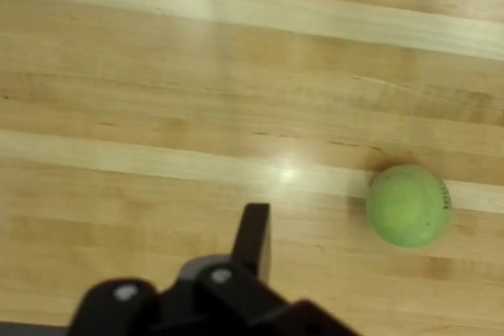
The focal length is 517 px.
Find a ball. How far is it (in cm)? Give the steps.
Position in the image: (407, 206)
Edge pixels: (366, 199), (450, 212)
Span in the image = sqrt((450 - 366)^2 + (212 - 199)^2) = 85 px
Actual span ≈ 6.4 cm
Distance = focal length * actual span / span in the image = 517 * 6.4 / 85 = 38.9 cm
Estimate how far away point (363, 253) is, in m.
0.463
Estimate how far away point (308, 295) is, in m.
0.482
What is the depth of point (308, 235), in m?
0.452
